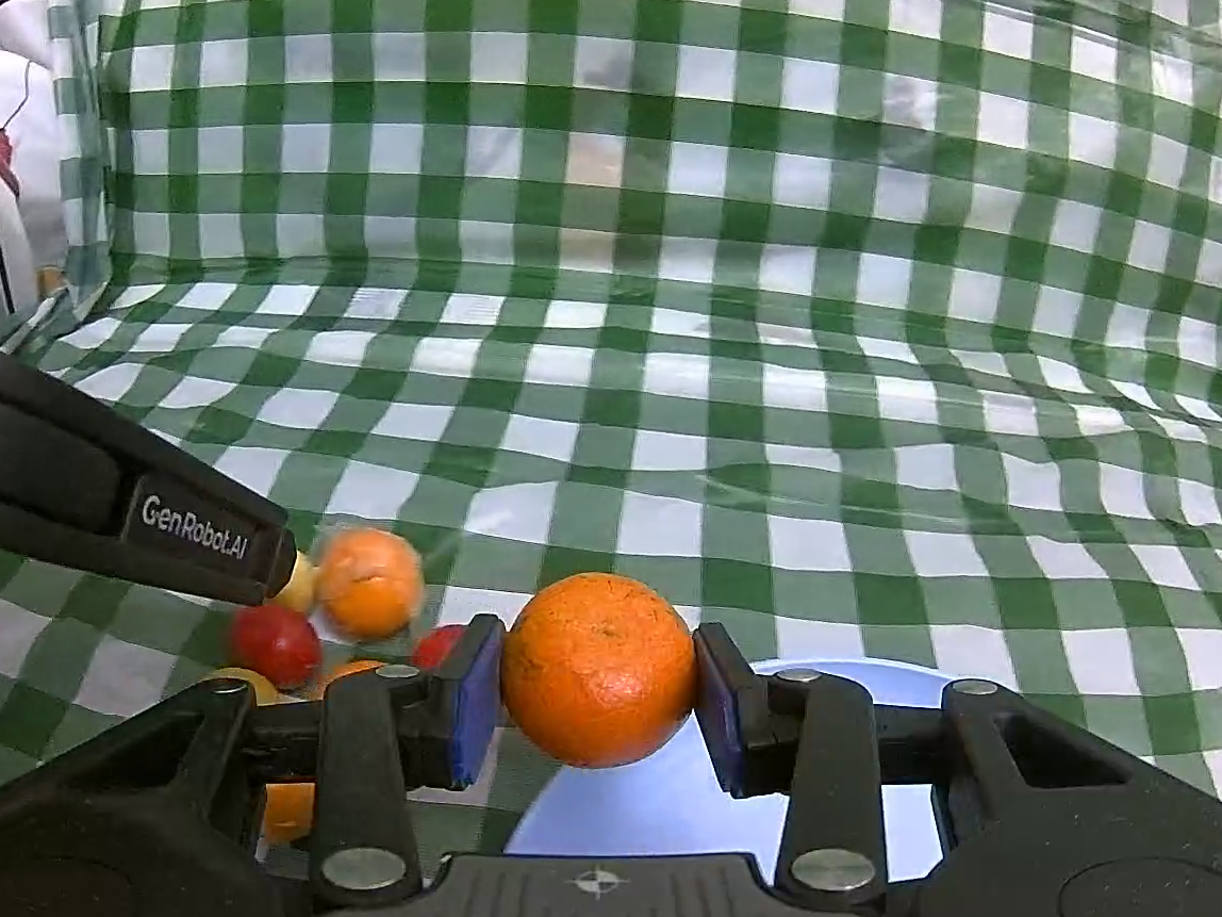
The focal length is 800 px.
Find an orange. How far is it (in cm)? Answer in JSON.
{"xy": [597, 667], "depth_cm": 12.4}
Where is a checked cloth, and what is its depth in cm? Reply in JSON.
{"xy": [881, 196], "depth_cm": 43.7}
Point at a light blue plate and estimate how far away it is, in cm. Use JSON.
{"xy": [657, 806], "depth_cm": 21.2}
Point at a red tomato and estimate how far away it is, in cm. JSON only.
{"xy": [273, 638], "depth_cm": 24.4}
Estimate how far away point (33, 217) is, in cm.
39.9
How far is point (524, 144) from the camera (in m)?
0.452
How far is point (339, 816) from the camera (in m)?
0.064
